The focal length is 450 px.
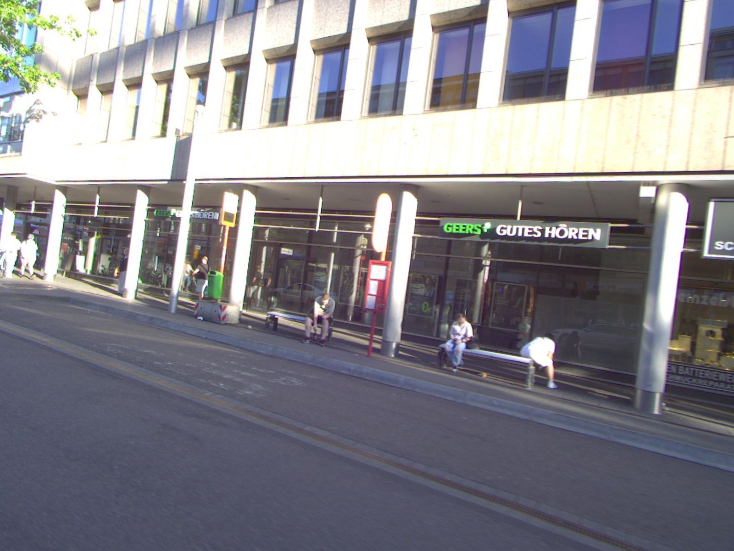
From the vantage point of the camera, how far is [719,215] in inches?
299

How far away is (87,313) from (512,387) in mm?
10594

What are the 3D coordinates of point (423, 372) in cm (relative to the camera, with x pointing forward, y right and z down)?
(868, 109, 180)

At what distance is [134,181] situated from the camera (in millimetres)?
15319

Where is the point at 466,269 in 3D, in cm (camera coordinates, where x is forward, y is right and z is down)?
(1463, 320, -18)

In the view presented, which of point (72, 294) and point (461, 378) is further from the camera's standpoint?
point (72, 294)

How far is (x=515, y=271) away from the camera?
59.6 ft

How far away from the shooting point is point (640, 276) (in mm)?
12706

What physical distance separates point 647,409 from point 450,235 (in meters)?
4.77

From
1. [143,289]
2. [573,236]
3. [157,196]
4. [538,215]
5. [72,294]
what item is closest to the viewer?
[573,236]

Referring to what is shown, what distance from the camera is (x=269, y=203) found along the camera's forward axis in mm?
15548

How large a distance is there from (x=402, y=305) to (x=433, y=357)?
1.72 meters

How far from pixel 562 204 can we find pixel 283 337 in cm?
727

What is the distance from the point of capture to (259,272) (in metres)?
20.3

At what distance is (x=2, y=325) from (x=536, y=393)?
403 inches

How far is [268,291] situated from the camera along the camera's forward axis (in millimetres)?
18148

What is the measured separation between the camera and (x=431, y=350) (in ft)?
42.0

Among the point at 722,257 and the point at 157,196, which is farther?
the point at 157,196

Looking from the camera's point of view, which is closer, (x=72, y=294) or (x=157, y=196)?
(x=72, y=294)

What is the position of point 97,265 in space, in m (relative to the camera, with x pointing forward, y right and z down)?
(23.78, -14.24, -0.51)

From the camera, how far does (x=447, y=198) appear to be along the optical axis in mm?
11232

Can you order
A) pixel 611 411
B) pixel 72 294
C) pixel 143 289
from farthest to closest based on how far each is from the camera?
pixel 143 289 > pixel 72 294 > pixel 611 411

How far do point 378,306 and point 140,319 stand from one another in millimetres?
6202
